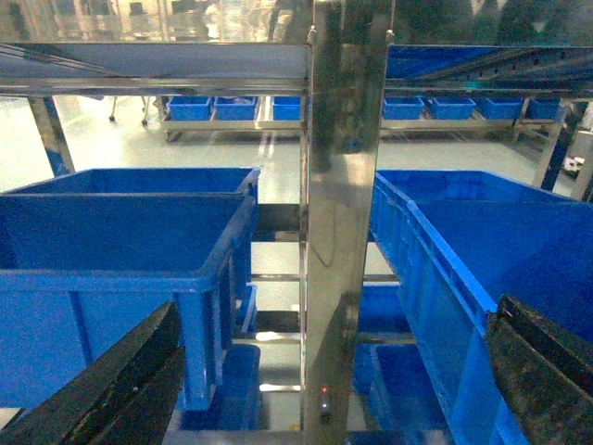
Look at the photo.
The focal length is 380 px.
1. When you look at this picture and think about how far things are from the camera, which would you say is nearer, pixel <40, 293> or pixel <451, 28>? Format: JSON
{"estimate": "pixel <451, 28>"}
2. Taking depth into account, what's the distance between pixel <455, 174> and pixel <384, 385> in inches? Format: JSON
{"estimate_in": 22.9}
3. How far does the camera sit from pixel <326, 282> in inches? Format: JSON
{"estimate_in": 9.7}
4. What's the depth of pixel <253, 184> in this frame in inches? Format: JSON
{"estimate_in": 32.9}
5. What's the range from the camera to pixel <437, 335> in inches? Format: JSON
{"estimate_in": 18.3}
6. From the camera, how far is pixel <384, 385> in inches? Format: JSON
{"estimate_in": 34.2}
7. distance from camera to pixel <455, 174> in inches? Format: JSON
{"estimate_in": 40.1}
